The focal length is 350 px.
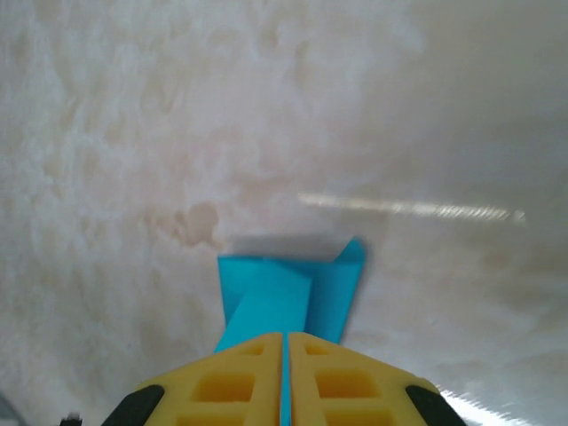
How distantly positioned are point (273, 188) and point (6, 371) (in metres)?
0.50

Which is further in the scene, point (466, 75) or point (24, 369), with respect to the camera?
point (24, 369)

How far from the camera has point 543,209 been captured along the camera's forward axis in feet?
0.36

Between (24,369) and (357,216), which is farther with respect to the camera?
(24,369)

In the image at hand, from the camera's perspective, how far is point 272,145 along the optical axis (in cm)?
17.0

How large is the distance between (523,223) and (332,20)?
10.9 centimetres

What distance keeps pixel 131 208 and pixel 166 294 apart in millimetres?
68

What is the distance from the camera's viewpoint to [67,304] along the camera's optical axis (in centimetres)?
32.6

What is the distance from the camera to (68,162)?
305 millimetres

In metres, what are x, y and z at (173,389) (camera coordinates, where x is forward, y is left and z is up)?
(0.062, 0.020, -0.031)

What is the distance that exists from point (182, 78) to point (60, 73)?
0.17 meters

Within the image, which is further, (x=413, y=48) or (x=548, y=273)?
(x=413, y=48)

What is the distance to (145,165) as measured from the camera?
0.23 metres

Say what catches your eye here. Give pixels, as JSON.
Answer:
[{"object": "folded paper plane", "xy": [293, 287]}]

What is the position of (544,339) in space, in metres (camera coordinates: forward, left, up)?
(0.111, -0.084, -0.039)

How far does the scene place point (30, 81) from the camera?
0.35 m

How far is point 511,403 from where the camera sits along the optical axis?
117 millimetres

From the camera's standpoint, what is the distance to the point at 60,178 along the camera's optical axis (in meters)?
0.32
